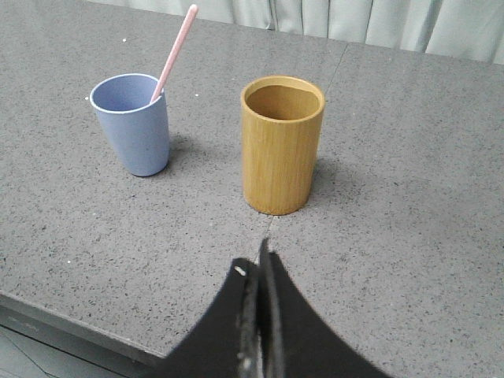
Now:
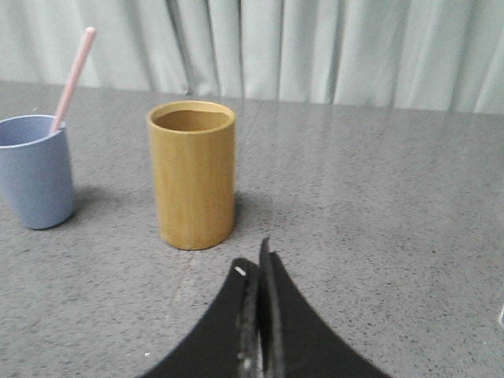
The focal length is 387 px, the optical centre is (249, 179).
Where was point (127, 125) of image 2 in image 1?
[210, 66]
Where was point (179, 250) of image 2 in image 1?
[259, 213]
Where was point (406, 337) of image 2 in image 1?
[459, 330]
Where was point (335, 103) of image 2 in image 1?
[428, 52]
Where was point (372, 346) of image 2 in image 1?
[426, 333]
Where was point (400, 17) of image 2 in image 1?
out of view
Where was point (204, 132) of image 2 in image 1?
[297, 122]
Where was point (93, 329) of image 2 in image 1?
[190, 278]
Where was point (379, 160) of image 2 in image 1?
[466, 131]
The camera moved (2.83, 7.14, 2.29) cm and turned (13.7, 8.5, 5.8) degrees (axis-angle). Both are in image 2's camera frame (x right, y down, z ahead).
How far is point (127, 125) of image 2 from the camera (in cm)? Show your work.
In image 1: (210, 66)
Lens distortion: small
With the camera's turn undone = (210, 66) rotated by (-13.7, -8.5, -5.8) degrees = (147, 167)
Shift in y = 167 - 125 = 42 px
Pixels from centre = 167 - 179 = -12 px
Depth = (focal length * move down - pixels from centre * move ahead) / shift = (387 * 7.14 - (-12) * 2.29) / 42 = (2763.18 - (-27.48)) / 42 = 2790.66 / 42 = 66.4 cm
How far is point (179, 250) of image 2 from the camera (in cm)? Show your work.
In image 1: (259, 213)
Lens distortion: small
With the camera's turn undone = (259, 213) rotated by (-13.7, -8.5, -5.8) degrees = (209, 312)
Shift in y = 312 - 250 = 62 px
Pixels from centre = 312 - 179 = 133 px
Depth = (focal length * move down - pixels from centre * move ahead) / shift = (387 * 7.14 - 133 * 2.29) / 62 = (2763.18 - 304.57) / 62 = 2458.61 / 62 = 39.7 cm
